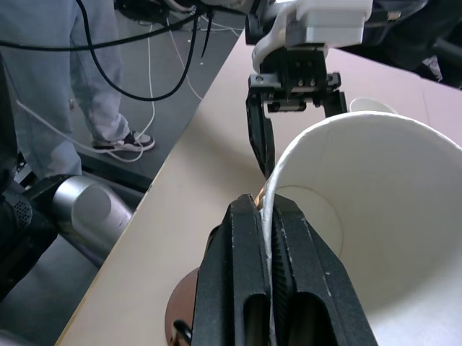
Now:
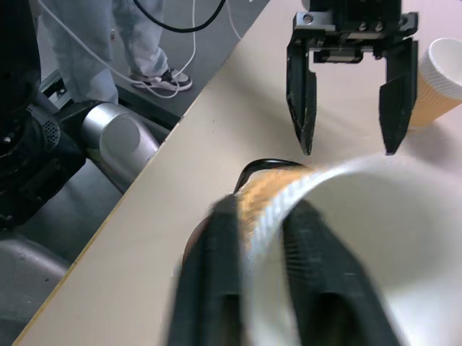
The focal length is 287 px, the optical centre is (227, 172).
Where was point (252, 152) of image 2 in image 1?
[224, 201]
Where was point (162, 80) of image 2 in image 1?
[125, 143]
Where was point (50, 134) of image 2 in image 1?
[22, 214]
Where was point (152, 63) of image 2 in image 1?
[114, 128]
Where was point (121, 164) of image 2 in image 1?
[96, 232]
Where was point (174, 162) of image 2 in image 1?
[152, 222]
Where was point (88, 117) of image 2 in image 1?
[58, 192]
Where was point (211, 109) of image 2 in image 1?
[181, 166]
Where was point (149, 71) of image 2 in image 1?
[111, 136]
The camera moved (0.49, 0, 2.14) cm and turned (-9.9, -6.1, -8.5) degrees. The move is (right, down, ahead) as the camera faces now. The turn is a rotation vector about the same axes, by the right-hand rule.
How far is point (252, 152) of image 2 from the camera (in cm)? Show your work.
In image 1: (224, 201)
Lens distortion: small
Without the rotation = (224, 201) rotated by (9.9, 6.1, 8.5) degrees = (254, 153)
Parallax in x = 254 - 252 = 2 px, too small to triangulate
Estimated depth: about 32.4 cm
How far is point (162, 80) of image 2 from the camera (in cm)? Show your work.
In image 1: (125, 143)
Lens distortion: small
Without the rotation = (125, 143) rotated by (9.9, 6.1, 8.5) degrees = (164, 81)
Parallax in x = 164 - 162 = 2 px, too small to triangulate
Estimated depth: about 135.5 cm
